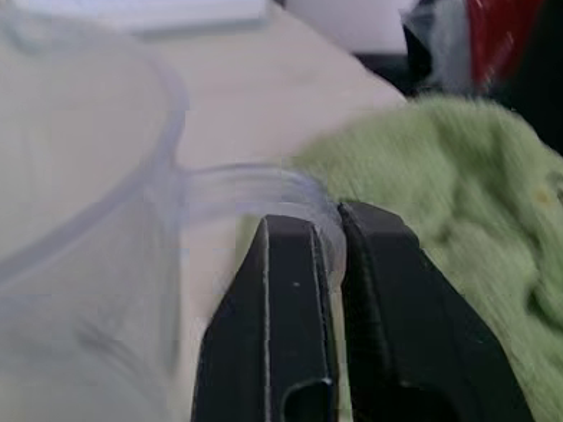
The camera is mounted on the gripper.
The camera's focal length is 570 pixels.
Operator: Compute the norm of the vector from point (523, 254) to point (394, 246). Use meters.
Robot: Approximately 0.126 meters.
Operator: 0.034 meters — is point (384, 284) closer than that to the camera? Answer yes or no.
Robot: no
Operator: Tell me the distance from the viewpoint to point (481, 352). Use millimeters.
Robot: The camera is 66 millimeters from point (481, 352).
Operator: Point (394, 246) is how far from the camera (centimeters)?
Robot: I'd estimate 7.9 centimeters.
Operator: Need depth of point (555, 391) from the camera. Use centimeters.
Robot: I'd say 15.4 centimeters.
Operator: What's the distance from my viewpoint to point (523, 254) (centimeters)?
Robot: Close to 18.8 centimeters.
